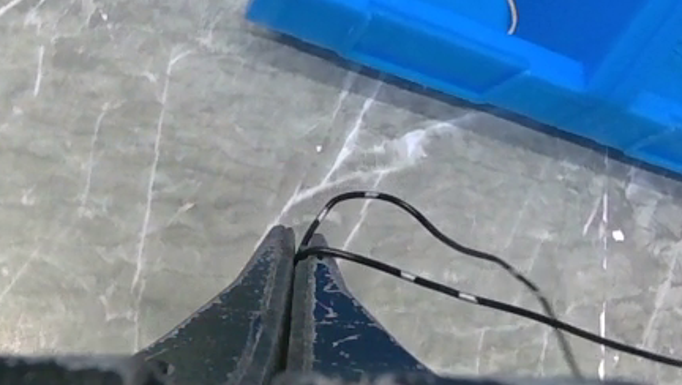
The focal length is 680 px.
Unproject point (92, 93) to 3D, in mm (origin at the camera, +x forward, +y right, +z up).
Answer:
(256, -95, 38)

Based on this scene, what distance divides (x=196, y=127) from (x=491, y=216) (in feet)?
0.462

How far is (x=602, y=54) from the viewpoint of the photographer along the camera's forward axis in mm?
279

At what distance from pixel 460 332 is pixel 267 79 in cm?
13.5

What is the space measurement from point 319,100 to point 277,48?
0.097ft

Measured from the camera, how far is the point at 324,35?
267 mm

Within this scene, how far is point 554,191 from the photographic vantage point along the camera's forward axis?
1.110 ft

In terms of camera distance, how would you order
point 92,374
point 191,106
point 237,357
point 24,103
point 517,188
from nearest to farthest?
point 92,374 < point 237,357 < point 24,103 < point 191,106 < point 517,188

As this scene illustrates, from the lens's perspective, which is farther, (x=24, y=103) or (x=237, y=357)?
(x=24, y=103)

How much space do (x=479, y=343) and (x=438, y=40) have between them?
129mm

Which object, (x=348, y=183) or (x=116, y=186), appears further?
(x=348, y=183)

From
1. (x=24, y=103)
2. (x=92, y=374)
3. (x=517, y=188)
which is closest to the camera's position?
(x=92, y=374)

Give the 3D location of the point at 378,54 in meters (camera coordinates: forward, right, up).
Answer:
(0.278, 0.015, 0.057)

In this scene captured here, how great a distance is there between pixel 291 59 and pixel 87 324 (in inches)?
5.43

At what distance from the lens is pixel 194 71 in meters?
0.277

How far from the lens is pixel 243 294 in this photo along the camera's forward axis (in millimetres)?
105

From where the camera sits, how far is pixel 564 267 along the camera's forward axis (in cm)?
32.6

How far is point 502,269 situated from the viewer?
31.2cm

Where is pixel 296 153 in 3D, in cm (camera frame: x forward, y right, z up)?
(28.5, -1.9, 1.6)

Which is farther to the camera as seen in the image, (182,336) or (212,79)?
(212,79)

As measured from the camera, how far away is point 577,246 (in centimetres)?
33.3

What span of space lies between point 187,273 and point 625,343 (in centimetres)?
21.1

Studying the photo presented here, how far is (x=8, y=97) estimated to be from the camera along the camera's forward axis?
0.243 meters
